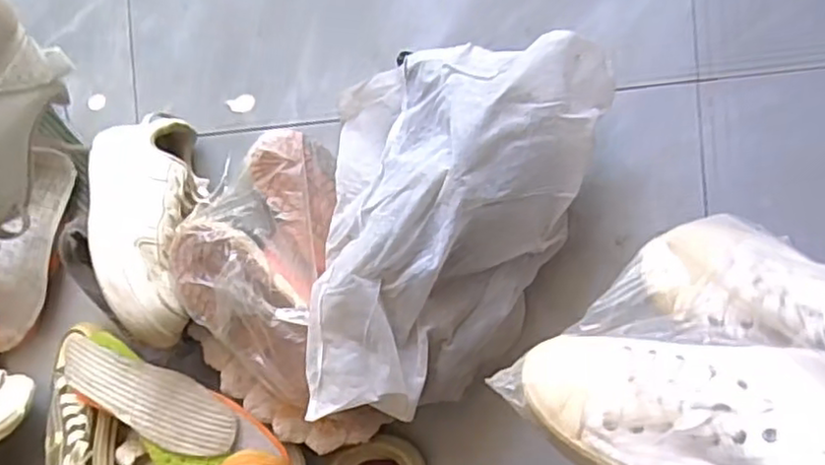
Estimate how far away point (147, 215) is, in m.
0.647
